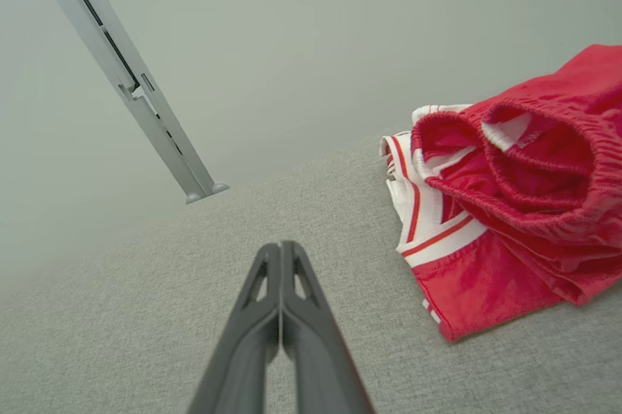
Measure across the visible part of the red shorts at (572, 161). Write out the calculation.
Real size ≈ 11.4 cm
Edge pixels: (541, 76), (616, 282)
Apparent size = √((616 − 541)² + (282 − 76)²) = 219 px
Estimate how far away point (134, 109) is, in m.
0.721
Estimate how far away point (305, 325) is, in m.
0.074
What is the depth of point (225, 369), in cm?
6.6
